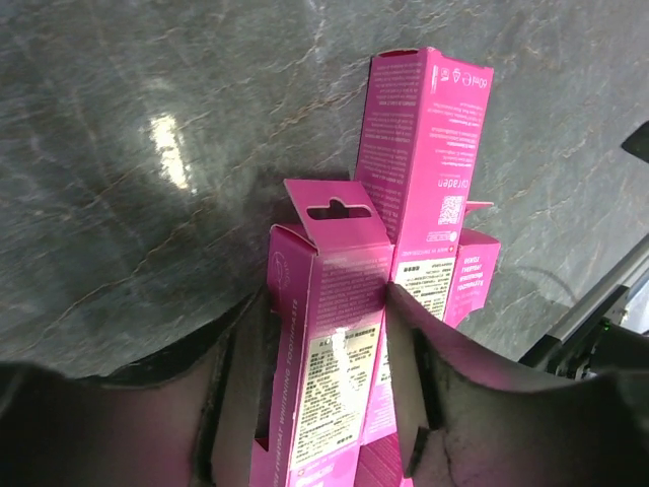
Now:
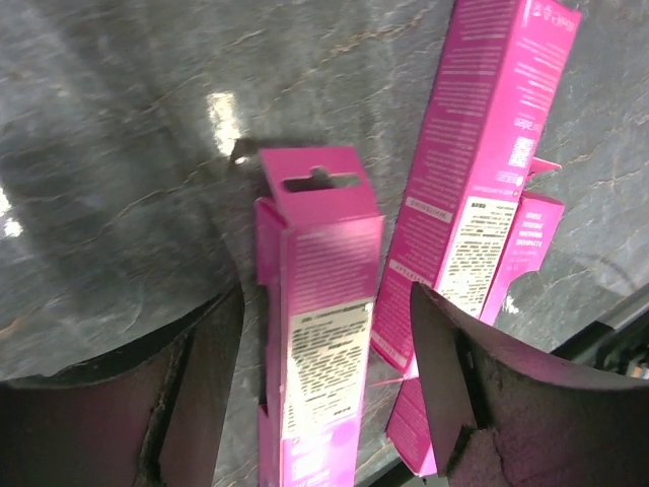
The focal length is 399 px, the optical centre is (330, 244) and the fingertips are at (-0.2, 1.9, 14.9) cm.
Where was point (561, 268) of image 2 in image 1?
[510, 294]
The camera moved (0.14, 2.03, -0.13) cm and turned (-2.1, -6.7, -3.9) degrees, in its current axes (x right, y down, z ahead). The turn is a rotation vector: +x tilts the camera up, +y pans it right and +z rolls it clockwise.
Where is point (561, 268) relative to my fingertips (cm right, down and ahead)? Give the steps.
Match in image 1: (510, 294)
Lens distortion: small
With the camera's turn undone = (510, 294) rotated by (2.1, 6.7, 3.9) degrees = (565, 296)
Disparity in y = 296 - 268 = 28 px
Pixels from centre = 296 - 244 = 52 px
Depth = (focal length * move down - pixels from centre * move ahead) / disparity = (399 * 2.03 - 52 * (-0.13)) / 28 = (809.97 - (-6.76)) / 28 = 816.73 / 28 = 29.2 cm
Right of the camera: about 17.1 cm
Down from the camera: about 1.7 cm
Offset = (right, down, depth) - fingertips = (17.1, 1.7, 29.2) - (-0.2, 1.9, 14.9) = (17.3, -0.2, 14.3) cm
Is that point where the fingertips would close? no
